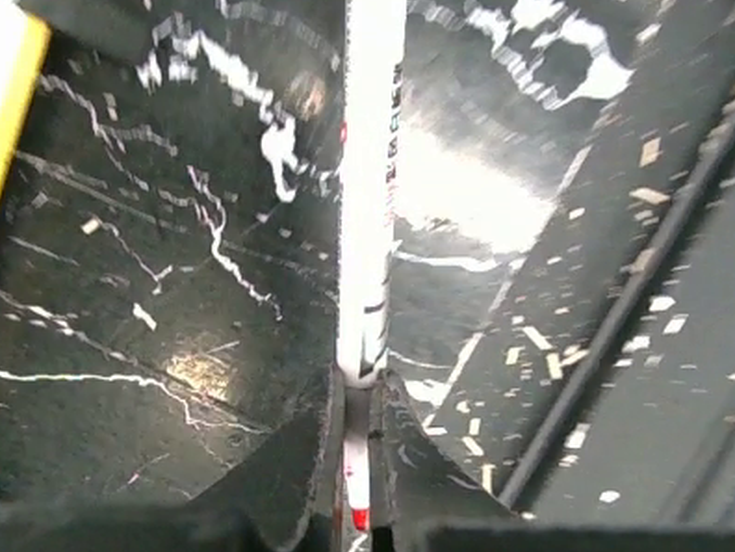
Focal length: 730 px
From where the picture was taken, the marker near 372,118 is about 12.6 centimetres away.
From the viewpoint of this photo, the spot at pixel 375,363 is 14.1 centimetres away.
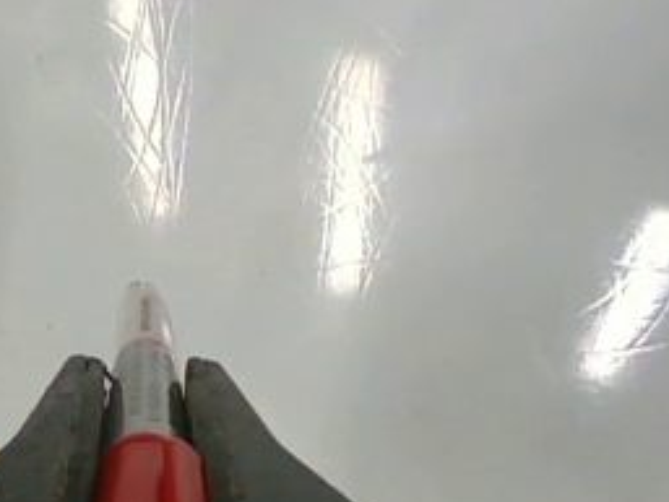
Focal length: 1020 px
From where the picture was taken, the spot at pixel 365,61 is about 28.1 centimetres away.
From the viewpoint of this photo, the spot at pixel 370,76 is 28.2 centimetres away.
